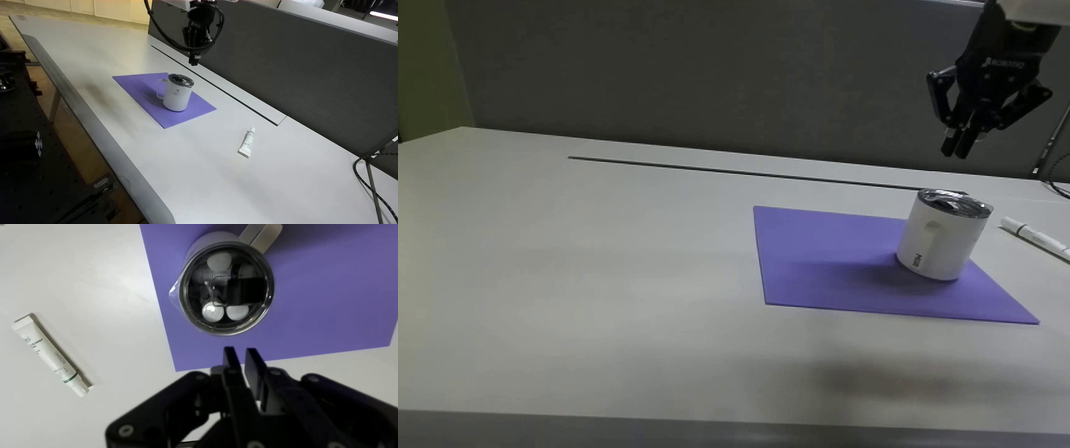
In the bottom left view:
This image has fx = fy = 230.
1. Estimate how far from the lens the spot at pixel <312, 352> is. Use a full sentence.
From the lens, the spot at pixel <312, 352> is about 350 mm away.
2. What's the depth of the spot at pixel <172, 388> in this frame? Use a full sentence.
The picture puts the spot at pixel <172, 388> at a depth of 110 mm.
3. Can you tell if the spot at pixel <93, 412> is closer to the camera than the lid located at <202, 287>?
no
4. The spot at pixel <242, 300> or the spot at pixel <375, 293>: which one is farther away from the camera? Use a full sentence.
Measured from the camera, the farther of the spot at pixel <242, 300> and the spot at pixel <375, 293> is the spot at pixel <375, 293>.
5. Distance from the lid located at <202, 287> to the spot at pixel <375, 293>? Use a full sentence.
As the crow flies, the spot at pixel <375, 293> to the lid located at <202, 287> is 250 mm.
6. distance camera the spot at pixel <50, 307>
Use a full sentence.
The estimated depth of the spot at pixel <50, 307> from the camera is 311 mm.
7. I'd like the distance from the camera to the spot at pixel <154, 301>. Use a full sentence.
The camera sees the spot at pixel <154, 301> at a depth of 309 mm.
